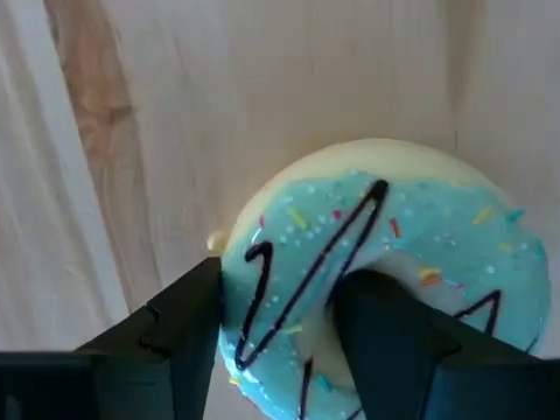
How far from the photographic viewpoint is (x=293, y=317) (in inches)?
3.66

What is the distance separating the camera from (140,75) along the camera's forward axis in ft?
0.327

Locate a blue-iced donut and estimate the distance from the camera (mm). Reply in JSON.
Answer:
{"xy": [399, 263], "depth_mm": 93}

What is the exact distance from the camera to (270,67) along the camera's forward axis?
104mm

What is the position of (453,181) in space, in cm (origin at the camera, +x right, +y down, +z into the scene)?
(4.1, -0.7, 9.3)

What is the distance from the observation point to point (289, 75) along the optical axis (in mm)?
106

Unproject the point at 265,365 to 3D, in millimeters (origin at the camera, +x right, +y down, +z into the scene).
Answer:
(-4, 40, 95)

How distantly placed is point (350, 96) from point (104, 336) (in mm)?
88

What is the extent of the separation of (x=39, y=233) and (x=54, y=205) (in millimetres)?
10

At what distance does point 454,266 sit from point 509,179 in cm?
4.8

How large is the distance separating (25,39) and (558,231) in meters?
0.170

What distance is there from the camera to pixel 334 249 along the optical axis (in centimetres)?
9.0

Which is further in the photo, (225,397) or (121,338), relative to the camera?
(225,397)

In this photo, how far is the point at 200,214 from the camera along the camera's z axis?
4.41 inches

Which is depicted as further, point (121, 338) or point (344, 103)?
point (344, 103)

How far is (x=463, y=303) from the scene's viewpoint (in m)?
0.096

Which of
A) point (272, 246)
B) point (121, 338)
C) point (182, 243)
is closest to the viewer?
point (121, 338)

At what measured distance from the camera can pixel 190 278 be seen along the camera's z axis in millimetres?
87
